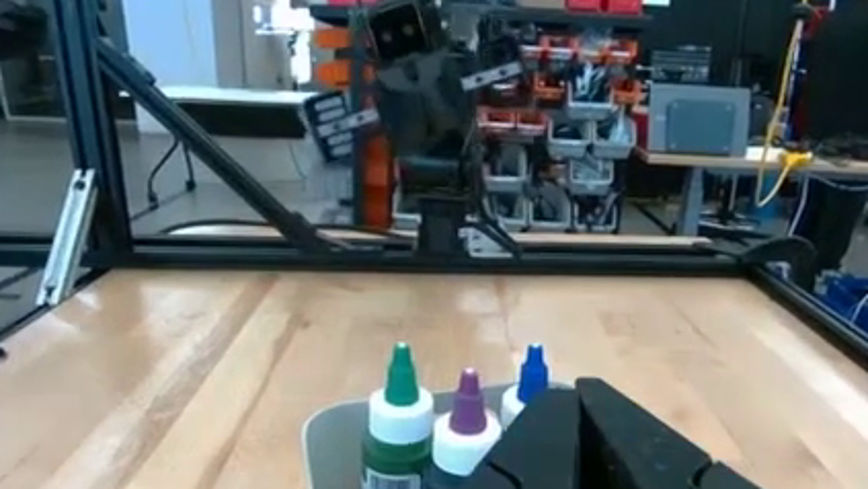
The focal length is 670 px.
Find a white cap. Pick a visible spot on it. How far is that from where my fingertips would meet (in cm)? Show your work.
Where the fingertips would meet: pixel (574, 400), depth: about 10.9 cm
White cap: pixel (399, 422), depth: about 28.1 cm
Ahead = object depth - fingertip depth = 28.1 - 10.9 = 17.2 cm
Right of the fingertips: about -5.7 cm
Down from the fingertips: about 3.8 cm
Total distance = sqrt(ahead^2 + right^2 + down^2) = sqrt(17.2^2 + (-5.7)^2 + 3.8^2) = 18.5 cm
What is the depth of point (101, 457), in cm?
40.0
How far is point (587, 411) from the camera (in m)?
0.090
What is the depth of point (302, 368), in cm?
52.2
